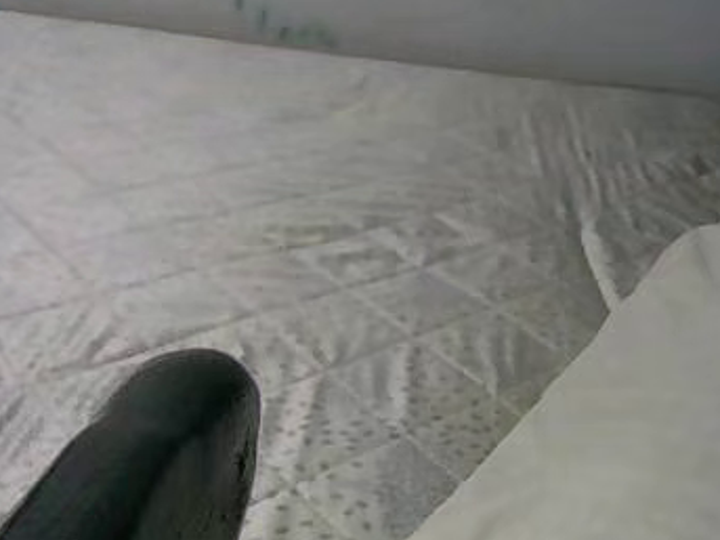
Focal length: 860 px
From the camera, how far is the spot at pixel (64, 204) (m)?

0.915 meters

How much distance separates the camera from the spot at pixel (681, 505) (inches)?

15.2 inches

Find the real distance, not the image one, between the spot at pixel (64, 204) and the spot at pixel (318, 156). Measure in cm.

29.6 centimeters

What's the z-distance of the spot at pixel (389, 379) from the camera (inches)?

27.2 inches

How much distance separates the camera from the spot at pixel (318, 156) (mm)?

1062 millimeters

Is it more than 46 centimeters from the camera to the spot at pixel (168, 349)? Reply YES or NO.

YES

